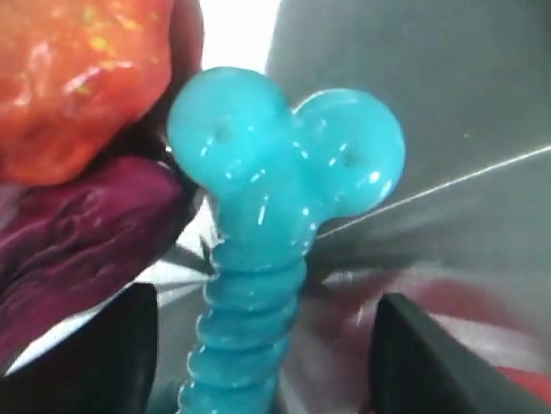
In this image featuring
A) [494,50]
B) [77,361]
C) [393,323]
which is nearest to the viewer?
[77,361]

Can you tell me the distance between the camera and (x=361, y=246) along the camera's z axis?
15.6 cm

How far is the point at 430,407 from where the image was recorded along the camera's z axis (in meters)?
0.089

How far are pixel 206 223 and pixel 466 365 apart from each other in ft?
0.251

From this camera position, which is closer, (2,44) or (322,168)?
(2,44)

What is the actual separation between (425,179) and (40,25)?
100 millimetres

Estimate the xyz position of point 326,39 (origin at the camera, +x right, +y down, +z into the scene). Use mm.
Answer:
(13, -44, 146)

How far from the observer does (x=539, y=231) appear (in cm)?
15.4

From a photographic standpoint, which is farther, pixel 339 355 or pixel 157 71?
pixel 339 355

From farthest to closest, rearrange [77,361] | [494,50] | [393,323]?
[494,50], [393,323], [77,361]

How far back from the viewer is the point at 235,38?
14.7 centimetres

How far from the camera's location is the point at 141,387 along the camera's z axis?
0.109m

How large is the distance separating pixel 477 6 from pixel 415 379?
9.6cm

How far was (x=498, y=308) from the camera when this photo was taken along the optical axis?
15.9 cm

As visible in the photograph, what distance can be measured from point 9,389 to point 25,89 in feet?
0.175

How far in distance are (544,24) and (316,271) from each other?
8.5 centimetres

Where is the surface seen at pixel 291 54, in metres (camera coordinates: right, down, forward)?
(0.004, -0.040, 0.146)

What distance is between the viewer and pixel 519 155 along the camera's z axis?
15.0 centimetres

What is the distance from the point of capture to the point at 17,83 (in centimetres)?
9.9

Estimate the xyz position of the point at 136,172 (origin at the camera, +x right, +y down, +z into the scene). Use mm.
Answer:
(-31, -8, 124)

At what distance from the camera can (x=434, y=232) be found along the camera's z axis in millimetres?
154

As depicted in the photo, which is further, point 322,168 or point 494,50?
point 494,50
